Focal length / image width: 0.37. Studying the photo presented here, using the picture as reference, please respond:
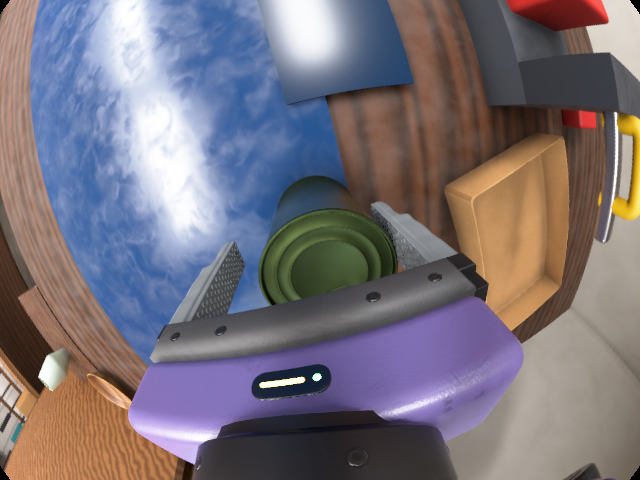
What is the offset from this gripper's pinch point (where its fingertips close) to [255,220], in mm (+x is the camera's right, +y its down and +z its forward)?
(-60, -19, 72)

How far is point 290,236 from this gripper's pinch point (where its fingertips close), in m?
0.053

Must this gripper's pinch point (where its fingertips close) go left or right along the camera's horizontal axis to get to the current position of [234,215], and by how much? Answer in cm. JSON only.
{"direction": "left", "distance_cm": 8.4}

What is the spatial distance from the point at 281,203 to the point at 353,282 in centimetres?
9.7

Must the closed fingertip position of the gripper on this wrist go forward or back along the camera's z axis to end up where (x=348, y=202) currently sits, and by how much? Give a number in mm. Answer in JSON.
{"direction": "back", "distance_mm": 34}

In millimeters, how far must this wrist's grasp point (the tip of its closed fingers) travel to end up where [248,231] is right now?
104

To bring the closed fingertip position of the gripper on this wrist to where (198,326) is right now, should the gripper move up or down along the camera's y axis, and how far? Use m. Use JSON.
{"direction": "down", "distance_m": 0.034}

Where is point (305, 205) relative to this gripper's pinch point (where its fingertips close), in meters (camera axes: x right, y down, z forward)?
(0.003, -0.018, -0.042)

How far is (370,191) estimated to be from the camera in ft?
0.865

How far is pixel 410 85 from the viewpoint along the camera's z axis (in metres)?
0.215

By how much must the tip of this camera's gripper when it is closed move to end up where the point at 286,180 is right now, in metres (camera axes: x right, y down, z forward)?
(-0.024, -0.060, 0.057)

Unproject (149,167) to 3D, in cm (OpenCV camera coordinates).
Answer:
(-20.1, -8.5, 21.9)

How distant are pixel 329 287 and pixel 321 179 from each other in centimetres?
11.5

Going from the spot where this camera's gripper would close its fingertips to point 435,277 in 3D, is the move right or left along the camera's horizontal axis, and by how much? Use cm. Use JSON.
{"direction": "right", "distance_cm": 4.8}

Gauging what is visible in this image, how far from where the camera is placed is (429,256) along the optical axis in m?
0.097

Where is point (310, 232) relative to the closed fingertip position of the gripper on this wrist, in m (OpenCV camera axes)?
(0.006, -0.001, -0.052)

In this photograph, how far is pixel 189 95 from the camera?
19.3 cm

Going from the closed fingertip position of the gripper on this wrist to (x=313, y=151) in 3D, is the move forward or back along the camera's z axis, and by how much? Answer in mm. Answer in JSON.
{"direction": "forward", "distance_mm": 47}

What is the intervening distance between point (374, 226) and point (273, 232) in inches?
2.35

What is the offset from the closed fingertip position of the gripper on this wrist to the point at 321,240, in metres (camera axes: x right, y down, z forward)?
(0.013, 0.004, -0.050)
